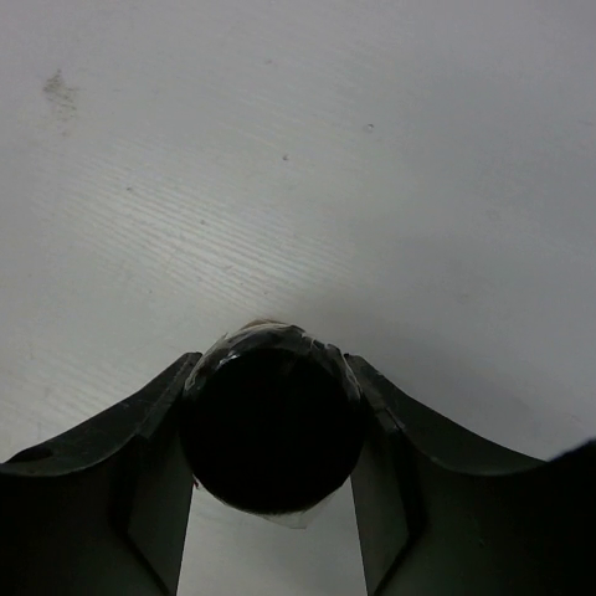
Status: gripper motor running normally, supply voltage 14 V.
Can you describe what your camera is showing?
My two dark gripper fingers are on either side of an object with a round black top, above a pale, slightly marked surface.
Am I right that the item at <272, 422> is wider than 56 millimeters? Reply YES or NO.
NO
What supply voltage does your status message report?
14 V
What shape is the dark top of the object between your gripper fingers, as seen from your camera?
Round, like a circle
